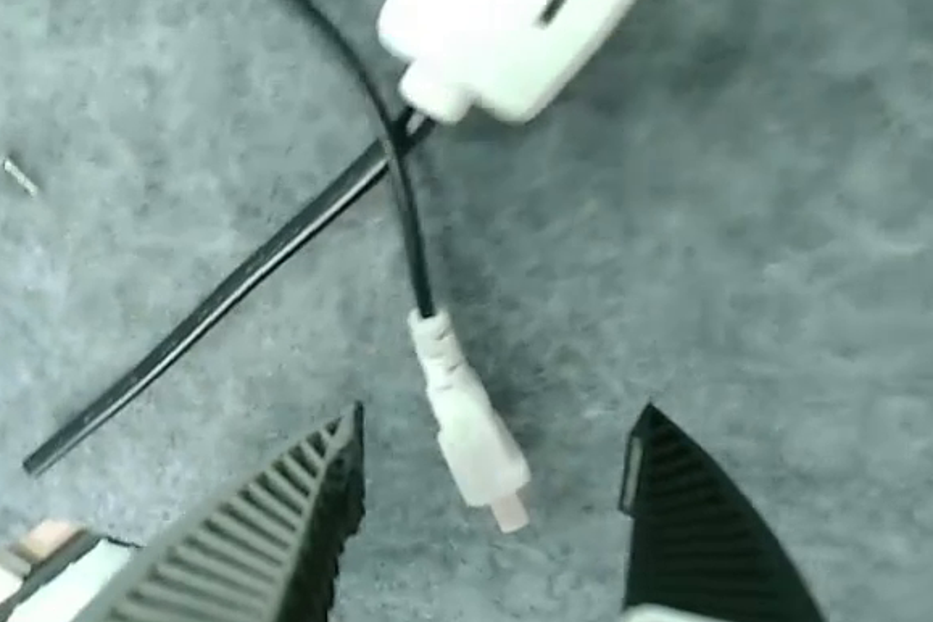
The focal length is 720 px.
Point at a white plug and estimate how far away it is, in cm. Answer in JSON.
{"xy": [468, 426], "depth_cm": 13.7}
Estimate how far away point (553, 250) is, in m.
0.137
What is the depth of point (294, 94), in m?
0.124
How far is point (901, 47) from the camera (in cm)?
11.5
